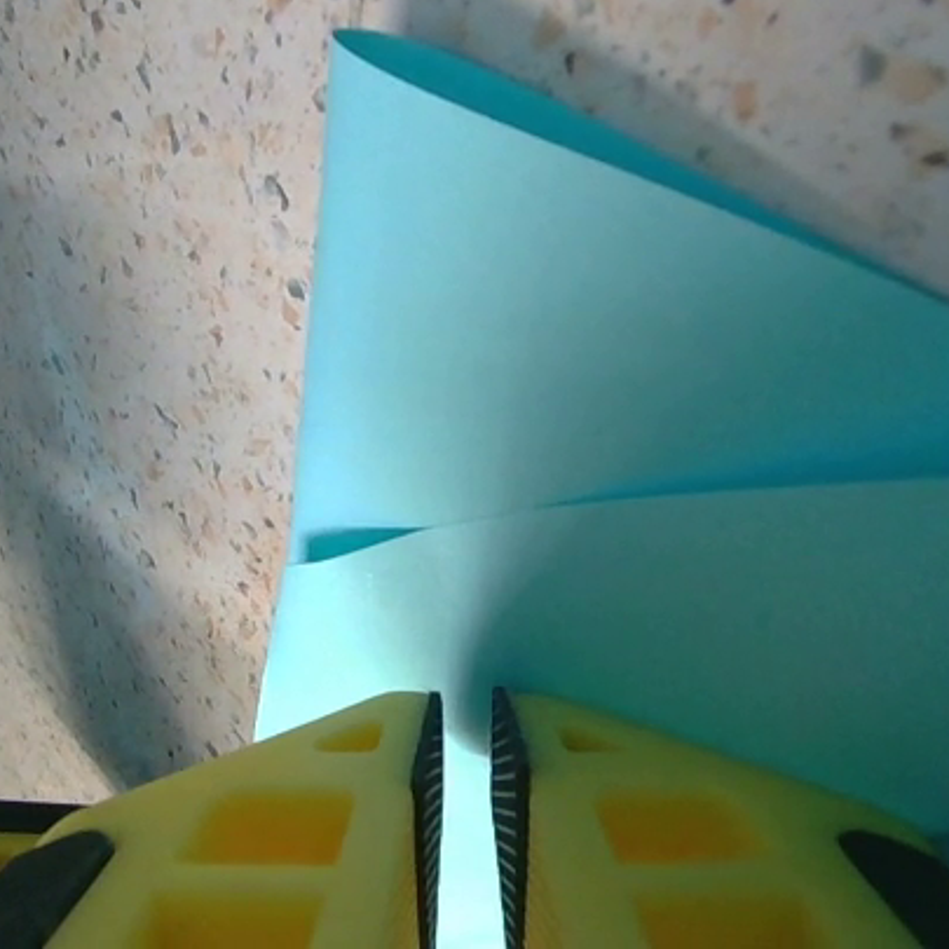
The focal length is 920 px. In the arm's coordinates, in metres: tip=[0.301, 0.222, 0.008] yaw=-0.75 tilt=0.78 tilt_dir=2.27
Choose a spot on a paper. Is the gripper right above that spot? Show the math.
Paper: pixel (690, 598)
Where the gripper would land: (481, 729)
Gap right in the image ≈ 0.021 m
Gap up in the image ≈ 0.025 m
Image right, in the arm's axes = (cos(yaw), sin(yaw)) = (cos(-0.75), sin(-0.75)) = (0.732, -0.682)
Image up, in the arm's axes = (-sin(yaw), cos(yaw)) = (0.682, 0.732)
Move = gap right × image right + gap up × image up = 0.021 × (0.732, -0.682) + 0.025 × (0.682, 0.732) = (0.032, 0.004) m
New position = tip + move = (0.301, 0.222) + (0.032, 0.004) = (0.333, 0.226) m
Distance to move = √(0.032² + 0.004²) = 0.032 m
Lined up (within 0.02 m)? 0.032 ≥ 0.02, so no
